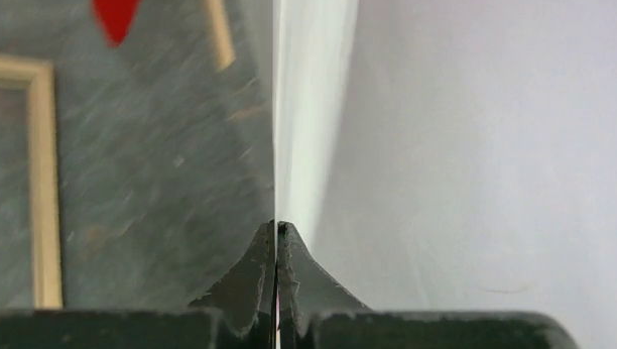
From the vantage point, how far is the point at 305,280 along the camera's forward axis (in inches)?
3.61

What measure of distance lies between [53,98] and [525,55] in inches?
17.78

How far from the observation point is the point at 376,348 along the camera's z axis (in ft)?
0.105

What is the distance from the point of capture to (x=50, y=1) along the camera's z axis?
45.1cm

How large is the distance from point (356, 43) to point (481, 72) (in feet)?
0.520

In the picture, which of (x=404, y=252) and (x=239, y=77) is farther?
(x=239, y=77)

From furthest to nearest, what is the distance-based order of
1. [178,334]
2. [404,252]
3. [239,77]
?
[239,77], [404,252], [178,334]

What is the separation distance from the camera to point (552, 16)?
37.1 centimetres

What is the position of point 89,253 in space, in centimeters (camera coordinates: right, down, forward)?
(-21.8, 7.9, 41.7)

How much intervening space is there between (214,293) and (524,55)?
0.391m

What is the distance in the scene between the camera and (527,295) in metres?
0.418

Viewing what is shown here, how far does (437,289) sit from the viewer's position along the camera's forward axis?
1.610 ft

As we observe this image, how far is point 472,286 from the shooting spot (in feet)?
1.506

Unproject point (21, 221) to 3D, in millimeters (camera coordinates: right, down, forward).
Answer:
(-268, 44, 387)

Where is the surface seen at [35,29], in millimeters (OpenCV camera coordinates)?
(-284, -150, 436)

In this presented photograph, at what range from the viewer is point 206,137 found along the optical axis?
20.90 inches

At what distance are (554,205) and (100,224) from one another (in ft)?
1.406

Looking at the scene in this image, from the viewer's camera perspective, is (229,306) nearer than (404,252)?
Yes

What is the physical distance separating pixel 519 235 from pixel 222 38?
41.8 centimetres

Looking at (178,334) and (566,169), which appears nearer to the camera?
(178,334)

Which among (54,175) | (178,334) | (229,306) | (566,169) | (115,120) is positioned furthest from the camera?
(115,120)

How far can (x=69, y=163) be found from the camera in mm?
425

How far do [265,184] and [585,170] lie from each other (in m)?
0.348
